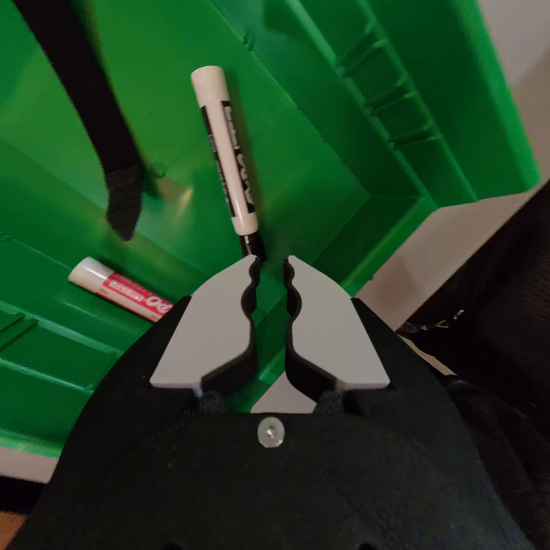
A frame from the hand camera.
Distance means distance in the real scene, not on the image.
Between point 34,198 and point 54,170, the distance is 2.2 cm.
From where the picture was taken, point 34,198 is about 14.1 cm away.
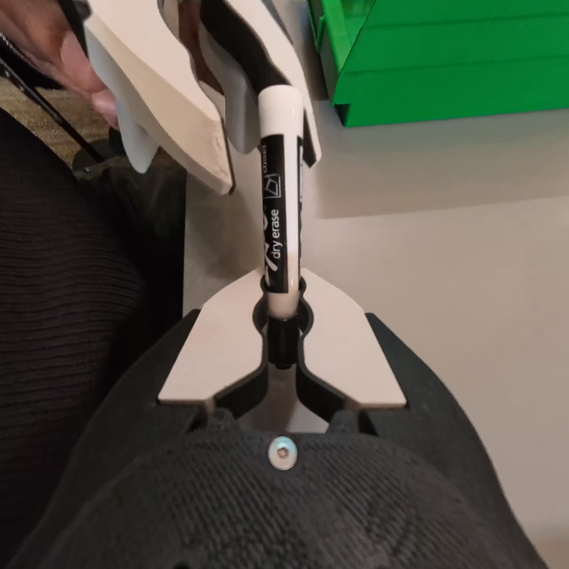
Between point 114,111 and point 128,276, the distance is 11.6 cm.
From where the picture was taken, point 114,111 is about 12.8 cm away.
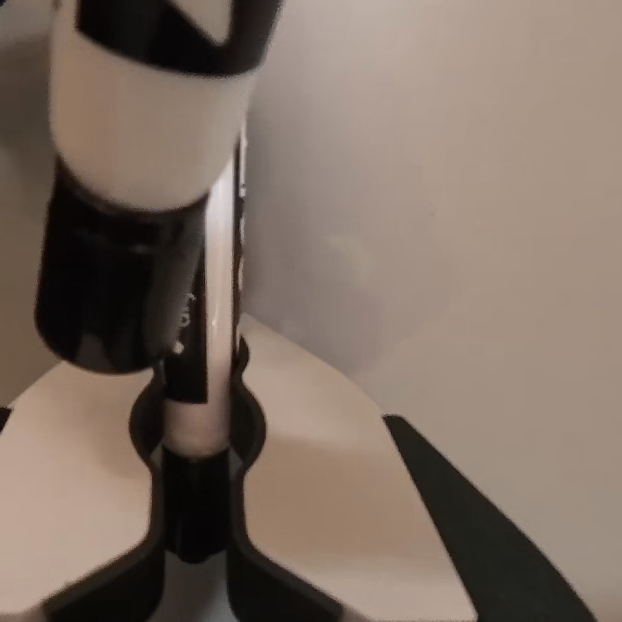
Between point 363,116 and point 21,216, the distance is 11.4 cm.
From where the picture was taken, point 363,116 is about 17.6 cm away.
